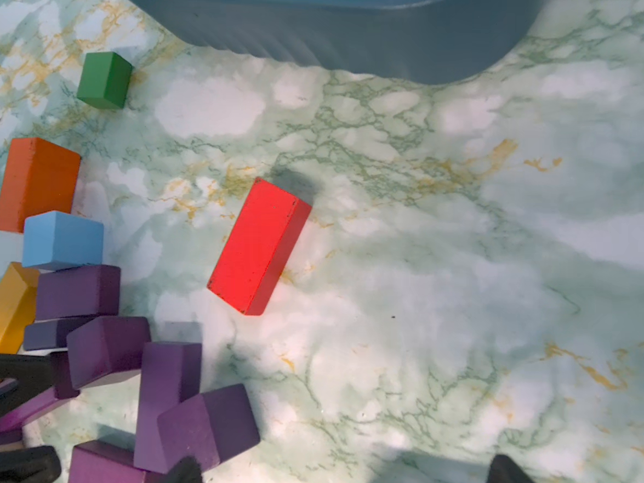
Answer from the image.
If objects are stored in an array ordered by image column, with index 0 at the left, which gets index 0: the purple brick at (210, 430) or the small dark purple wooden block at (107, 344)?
the small dark purple wooden block
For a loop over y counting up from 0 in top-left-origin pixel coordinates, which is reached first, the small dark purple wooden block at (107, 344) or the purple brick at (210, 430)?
the small dark purple wooden block
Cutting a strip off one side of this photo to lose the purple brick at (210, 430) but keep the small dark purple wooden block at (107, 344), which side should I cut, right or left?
right
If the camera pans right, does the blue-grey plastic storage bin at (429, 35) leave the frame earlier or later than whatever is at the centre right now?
later
